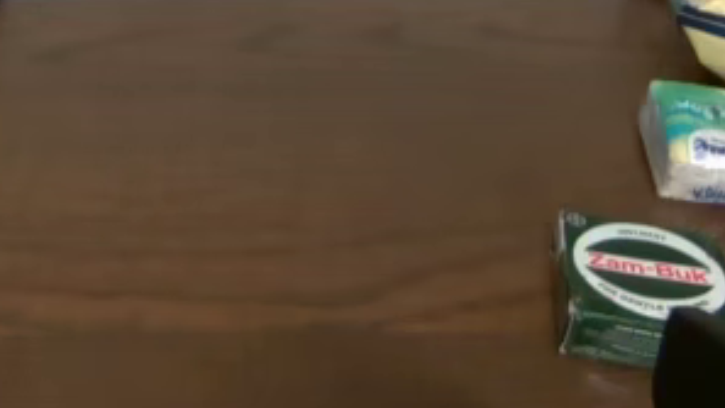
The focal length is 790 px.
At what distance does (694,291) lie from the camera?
330 mm

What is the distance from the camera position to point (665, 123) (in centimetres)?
42.1

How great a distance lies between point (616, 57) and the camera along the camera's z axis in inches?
21.54

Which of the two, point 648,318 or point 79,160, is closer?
point 648,318

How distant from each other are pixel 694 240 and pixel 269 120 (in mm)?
221

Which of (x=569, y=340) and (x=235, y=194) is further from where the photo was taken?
(x=235, y=194)

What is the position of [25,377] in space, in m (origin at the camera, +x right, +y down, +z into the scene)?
(-0.130, 0.067, 0.297)

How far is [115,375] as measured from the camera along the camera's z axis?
0.303 m

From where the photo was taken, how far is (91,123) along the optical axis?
439 millimetres

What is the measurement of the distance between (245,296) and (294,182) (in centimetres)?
8.7

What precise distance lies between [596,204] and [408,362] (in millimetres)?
147

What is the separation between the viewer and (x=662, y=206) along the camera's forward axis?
418 mm

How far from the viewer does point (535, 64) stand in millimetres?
531

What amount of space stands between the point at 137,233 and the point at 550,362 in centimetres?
18.7

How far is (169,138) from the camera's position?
1.423 ft

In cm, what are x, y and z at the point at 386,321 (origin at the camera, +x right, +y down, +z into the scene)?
(0.8, 4.7, 33.9)

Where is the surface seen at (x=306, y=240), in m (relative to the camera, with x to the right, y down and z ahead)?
(-0.027, 0.017, 0.375)

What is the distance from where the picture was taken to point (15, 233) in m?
0.362

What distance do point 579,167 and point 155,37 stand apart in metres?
0.286

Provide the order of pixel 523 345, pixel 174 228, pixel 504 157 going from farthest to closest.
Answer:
pixel 504 157, pixel 174 228, pixel 523 345

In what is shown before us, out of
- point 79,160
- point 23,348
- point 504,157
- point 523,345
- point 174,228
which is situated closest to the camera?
point 23,348

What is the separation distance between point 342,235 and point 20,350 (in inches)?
6.01

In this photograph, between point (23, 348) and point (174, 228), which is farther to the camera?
point (174, 228)
